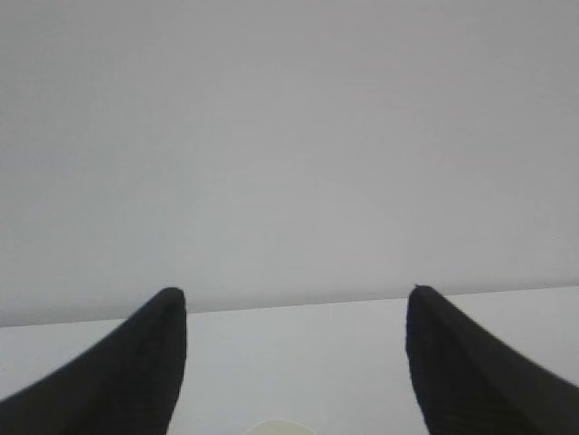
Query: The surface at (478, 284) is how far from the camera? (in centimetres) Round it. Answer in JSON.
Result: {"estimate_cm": 68}
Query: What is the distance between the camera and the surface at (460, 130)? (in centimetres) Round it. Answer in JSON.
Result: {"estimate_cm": 53}
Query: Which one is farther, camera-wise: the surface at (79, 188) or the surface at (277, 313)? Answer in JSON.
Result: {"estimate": "surface at (277, 313)"}
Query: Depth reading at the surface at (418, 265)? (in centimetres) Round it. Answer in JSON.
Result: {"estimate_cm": 63}
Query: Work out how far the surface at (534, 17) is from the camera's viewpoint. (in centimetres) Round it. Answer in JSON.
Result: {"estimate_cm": 48}
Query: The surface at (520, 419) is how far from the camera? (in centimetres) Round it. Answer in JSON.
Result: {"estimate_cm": 7}
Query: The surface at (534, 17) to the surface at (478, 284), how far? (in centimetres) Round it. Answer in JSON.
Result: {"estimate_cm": 38}
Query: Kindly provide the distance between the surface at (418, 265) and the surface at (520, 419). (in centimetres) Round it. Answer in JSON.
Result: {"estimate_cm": 58}
